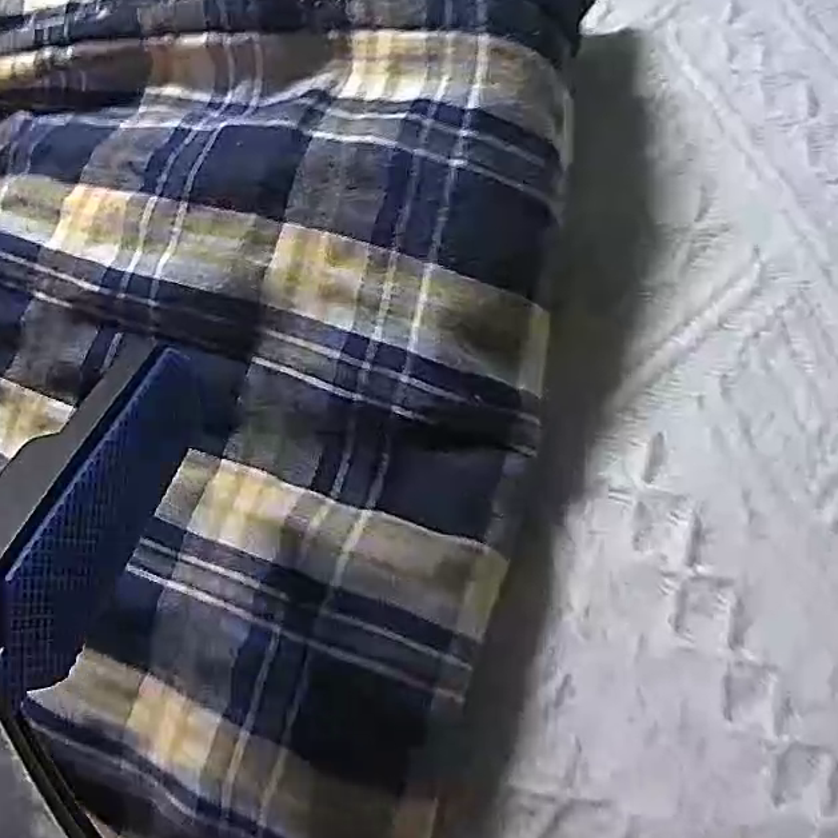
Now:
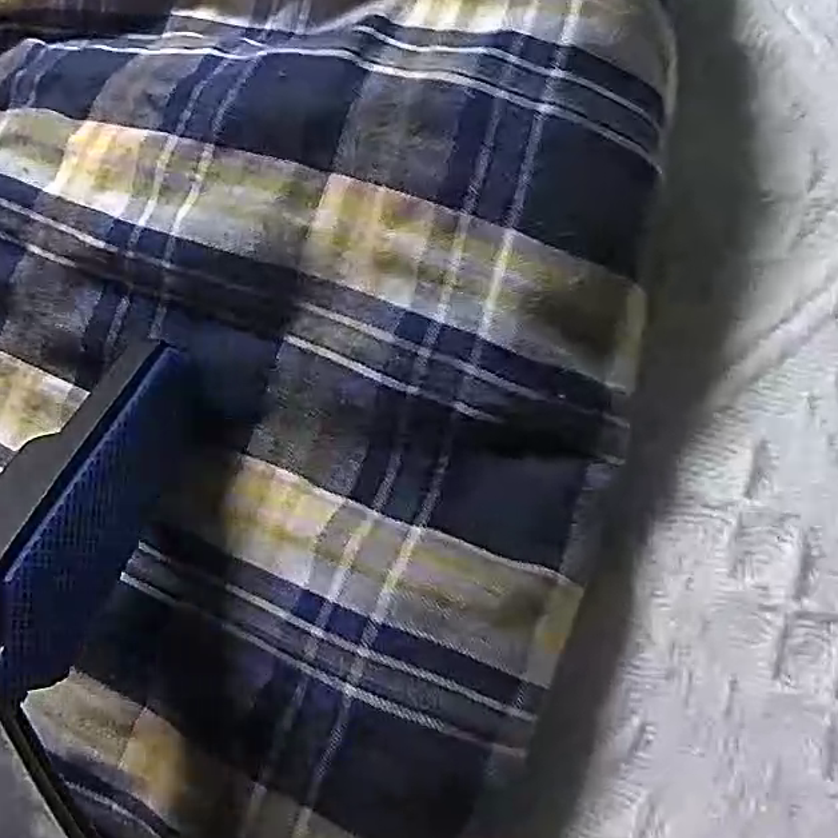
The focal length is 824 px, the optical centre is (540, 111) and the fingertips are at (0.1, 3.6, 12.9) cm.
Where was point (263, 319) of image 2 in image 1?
[233, 344]
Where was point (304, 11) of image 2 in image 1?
[257, 86]
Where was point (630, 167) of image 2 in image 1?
[530, 209]
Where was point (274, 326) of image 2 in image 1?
[242, 349]
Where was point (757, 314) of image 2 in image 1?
[651, 328]
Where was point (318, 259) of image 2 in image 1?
[275, 293]
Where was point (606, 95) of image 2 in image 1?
[508, 149]
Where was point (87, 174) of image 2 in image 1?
[81, 230]
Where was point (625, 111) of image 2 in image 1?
[524, 162]
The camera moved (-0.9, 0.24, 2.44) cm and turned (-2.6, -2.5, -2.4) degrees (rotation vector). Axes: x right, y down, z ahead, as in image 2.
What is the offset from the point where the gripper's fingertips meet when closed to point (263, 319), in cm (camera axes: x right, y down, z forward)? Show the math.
In image 1: (233, 344)
Lens distortion: too large to triangulate
Depth ~ 11.0 cm
Right of the camera ~ -3.9 cm
Down from the camera ~ 3.0 cm
Offset = (right, down, depth) - fingertips = (-3.9, 3.0, 11.0) - (0.1, 3.6, 12.9) = (-4.0, -0.6, -1.9) cm
Between the fingers? maybe
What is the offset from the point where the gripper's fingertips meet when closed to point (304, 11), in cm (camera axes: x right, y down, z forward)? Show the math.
In image 1: (257, 86)
Lens distortion: small
Without the rotation = (257, 86) rotated by (2.6, 2.5, 2.4) degrees = (298, 38)
Parallax in y = 38 - 11 = 27 px
Pixels from centre = 38 - 111 = -73 px
Depth = (focal length * move down - pixels from centre * move ahead) / parallax = (824 * 0.24 - (-73) * 2.44) / 27 = (197.76 - (-178.12)) / 27 = 375.88 / 27 = 13.9 cm
Right of the camera = (x - centre x) * depth / focal length = (304 - 540) * 13.9 / 824 = -4.0 cm
Down from the camera = (y - centre y) * depth / focal length = (11 - 111) * 13.9 / 824 = -1.7 cm
Offset = (right, down, depth) - fingertips = (-4.0, -1.7, 13.9) - (0.1, 3.6, 12.9) = (-4.1, -5.3, 1.0) cm
Between the fingers? no
